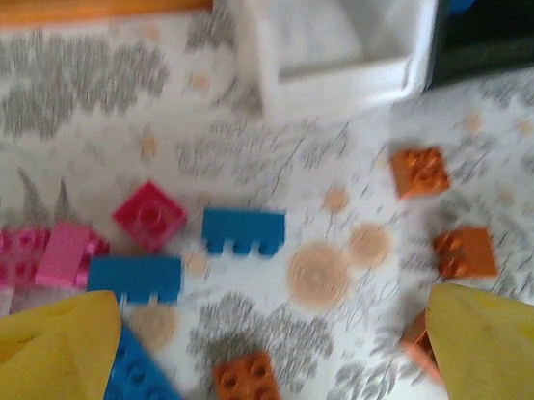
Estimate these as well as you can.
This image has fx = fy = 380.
Which side of the blue lego at 241,228, right or left from the camera's view, is farther from the blue brick at 137,380 for a hand to reach in?

right

Measuring how far the orange brick at 246,378 is from the blue brick at 137,380, with the tape's end hooked on the blue brick at 137,380, which way does the tape run across the photo: left or right?

right

Cropping in from just one edge, from which edge, bottom or top, would the pink lego at 149,216 survive longer than the orange brick at 246,378?

bottom

Which vertical line of a 3x3 composition grid lies closer to the pink lego at 149,216: right or left?

left

Rotating the picture 90 degrees counterclockwise, which would sit farther right, the pink lego at 149,216 or the blue brick at 137,380?

the blue brick

If the image were mirrored left-to-right, which side would the pink lego at 149,216 be on relative to the orange brick at 246,378, right or left?

right

